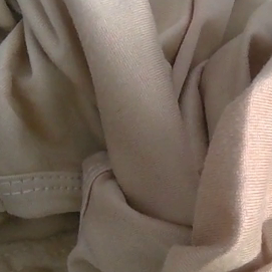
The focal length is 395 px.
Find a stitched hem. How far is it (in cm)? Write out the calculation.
Location: (29, 187)
Edges: (27, 173), (29, 217)
Size in pixels = √((29 − 27)² + (217 − 173)²) = 44 px
Actual size ≈ 1.4 cm
Depth = focal length × actual size / size in pixels = 395 × 1.4 / 44 = 12.6 cm
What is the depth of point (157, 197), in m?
0.099
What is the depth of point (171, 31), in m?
0.126
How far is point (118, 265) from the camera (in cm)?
9.7
